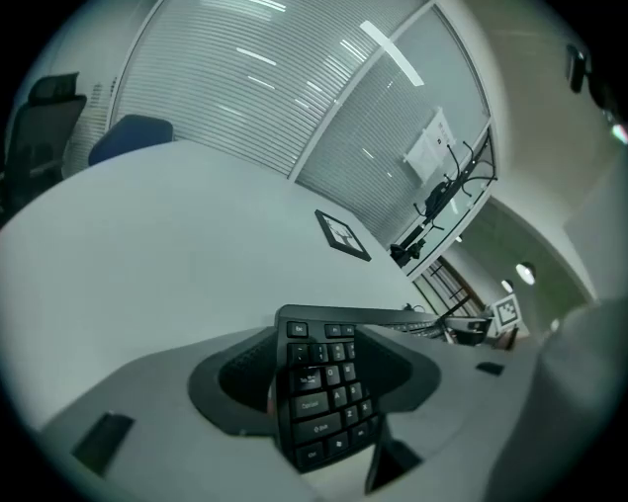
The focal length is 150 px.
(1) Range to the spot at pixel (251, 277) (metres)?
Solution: 0.175 metres
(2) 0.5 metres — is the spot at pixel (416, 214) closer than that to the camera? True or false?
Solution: false
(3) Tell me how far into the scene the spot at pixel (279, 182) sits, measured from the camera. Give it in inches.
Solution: 23.2 inches
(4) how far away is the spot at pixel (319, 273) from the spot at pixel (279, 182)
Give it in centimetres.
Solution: 49.2 centimetres
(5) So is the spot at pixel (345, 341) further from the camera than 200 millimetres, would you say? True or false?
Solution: false
